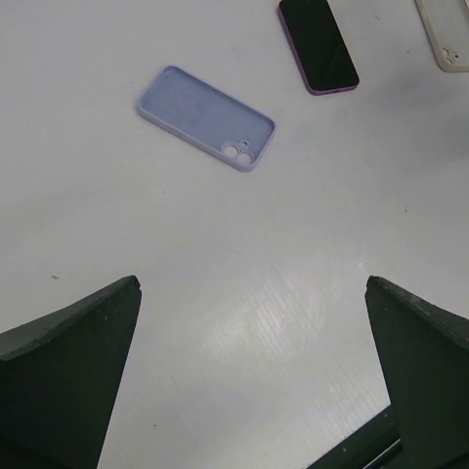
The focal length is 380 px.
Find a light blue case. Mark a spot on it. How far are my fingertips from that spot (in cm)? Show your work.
Where the fingertips would meet: at (251, 284), depth ≈ 14.9 cm
Light blue case: at (186, 106), depth ≈ 43.7 cm
Forward = object depth − fingertip depth = 43.7 − 14.9 = 28.8 cm
Right of the fingertips ≈ -7.9 cm
Down from the fingertips ≈ -17.0 cm
Total distance = √(forward² + right² + down²) = √(28.8² + (-7.9)² + (-17.0)²) = 34.4 cm
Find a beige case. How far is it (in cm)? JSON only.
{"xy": [454, 38], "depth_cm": 54.1}
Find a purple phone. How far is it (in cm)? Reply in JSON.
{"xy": [309, 24], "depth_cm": 49.9}
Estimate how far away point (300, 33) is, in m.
0.492
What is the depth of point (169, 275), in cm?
38.2
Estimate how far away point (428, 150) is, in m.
0.477
